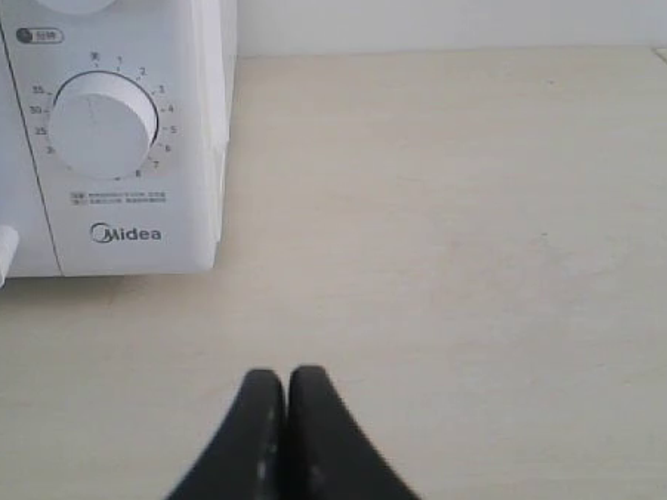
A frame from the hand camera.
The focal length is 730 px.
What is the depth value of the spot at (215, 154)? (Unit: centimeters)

38.3

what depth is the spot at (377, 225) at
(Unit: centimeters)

46.2

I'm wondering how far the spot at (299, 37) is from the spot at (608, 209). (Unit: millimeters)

331

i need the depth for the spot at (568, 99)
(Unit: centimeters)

61.5

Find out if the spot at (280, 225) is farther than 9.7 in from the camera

yes

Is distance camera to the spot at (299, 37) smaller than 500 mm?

no

